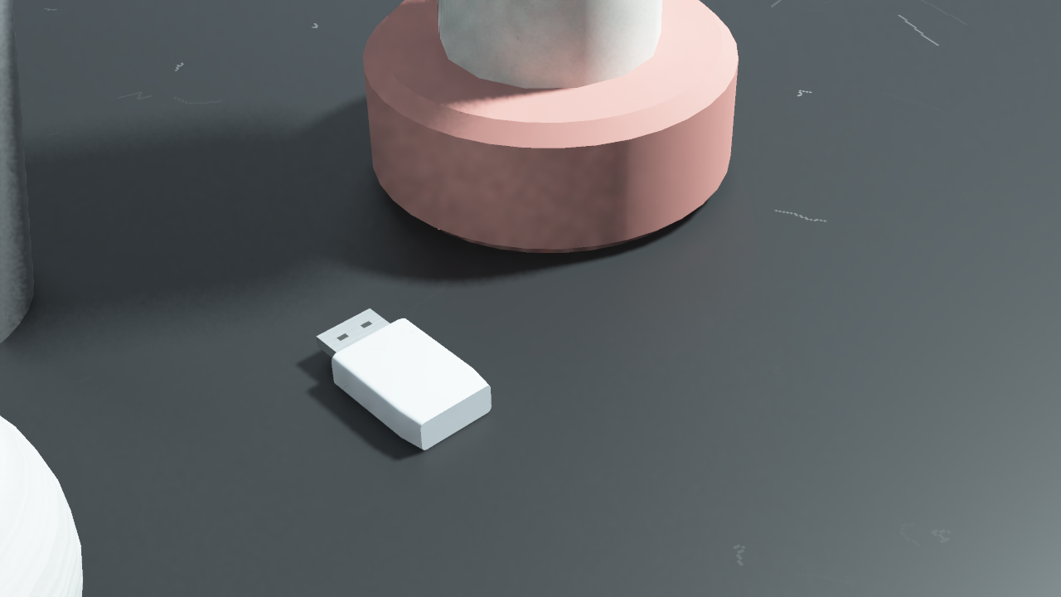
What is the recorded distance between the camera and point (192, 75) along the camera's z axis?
40.9 cm

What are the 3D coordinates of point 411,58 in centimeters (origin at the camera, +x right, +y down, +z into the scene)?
(-2.8, -5.6, 34.2)

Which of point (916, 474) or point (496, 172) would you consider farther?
point (496, 172)

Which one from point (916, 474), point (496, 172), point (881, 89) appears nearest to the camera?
point (916, 474)

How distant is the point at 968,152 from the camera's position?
0.371 metres

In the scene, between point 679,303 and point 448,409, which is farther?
point 679,303

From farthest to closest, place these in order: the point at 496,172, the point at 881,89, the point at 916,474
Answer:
the point at 881,89, the point at 496,172, the point at 916,474

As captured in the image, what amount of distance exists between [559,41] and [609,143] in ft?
0.084

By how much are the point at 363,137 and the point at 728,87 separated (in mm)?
100

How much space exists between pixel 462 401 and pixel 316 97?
141 mm

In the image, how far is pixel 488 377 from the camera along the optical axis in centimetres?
30.4

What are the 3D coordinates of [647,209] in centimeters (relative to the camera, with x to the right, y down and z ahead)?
(2.7, -2.0, 33.4)

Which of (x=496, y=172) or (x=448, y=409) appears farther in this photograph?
(x=496, y=172)

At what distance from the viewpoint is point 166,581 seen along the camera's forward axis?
26.1 cm

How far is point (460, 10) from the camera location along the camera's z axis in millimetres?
329

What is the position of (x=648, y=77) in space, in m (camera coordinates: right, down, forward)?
(0.027, -0.050, 0.333)

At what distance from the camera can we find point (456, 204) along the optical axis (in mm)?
333

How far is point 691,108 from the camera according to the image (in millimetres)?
327

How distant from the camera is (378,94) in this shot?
33.7cm

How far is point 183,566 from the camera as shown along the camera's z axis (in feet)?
0.866

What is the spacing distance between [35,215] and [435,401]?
0.422 feet

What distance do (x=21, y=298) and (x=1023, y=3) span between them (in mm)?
298

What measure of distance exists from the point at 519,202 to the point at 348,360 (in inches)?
2.23
